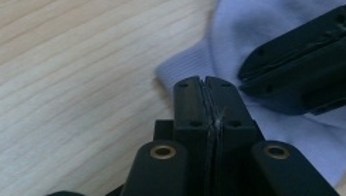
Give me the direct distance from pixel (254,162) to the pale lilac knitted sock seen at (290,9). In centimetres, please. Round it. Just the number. 9
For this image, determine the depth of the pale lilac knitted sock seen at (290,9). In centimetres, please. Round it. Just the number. 13
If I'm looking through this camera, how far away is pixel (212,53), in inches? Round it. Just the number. 5
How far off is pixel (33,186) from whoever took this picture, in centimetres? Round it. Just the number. 10
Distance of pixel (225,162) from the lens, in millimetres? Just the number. 76
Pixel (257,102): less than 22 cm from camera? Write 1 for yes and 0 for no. 1
